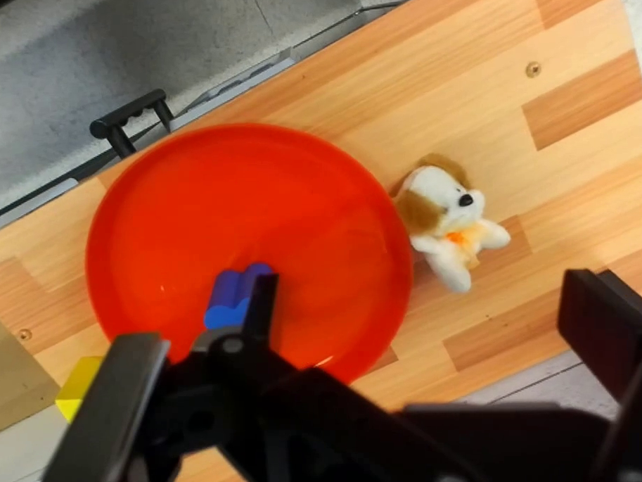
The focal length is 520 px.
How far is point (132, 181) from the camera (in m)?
0.296
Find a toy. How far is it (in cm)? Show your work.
Position in the image: (439, 207)
Opposite edges: (410, 174), (476, 254)
Apparent span = √((476 − 410)² + (254 − 174)²) = 104 px
Physical span ≈ 6.1 cm
Distance = focal length × physical span / apparent span = 520 × 6.1 / 104 = 30.5 cm
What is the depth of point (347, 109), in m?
0.293
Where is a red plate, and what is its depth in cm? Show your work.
Position in the image: (242, 195)
Opposite edges: (91, 227), (411, 266)
Apparent span = √((411 − 91)² + (266 − 227)²) = 322 px
Physical span ≈ 18.8 cm
Distance = focal length × physical span / apparent span = 520 × 18.8 / 322 = 30.4 cm
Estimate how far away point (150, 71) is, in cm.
82.8
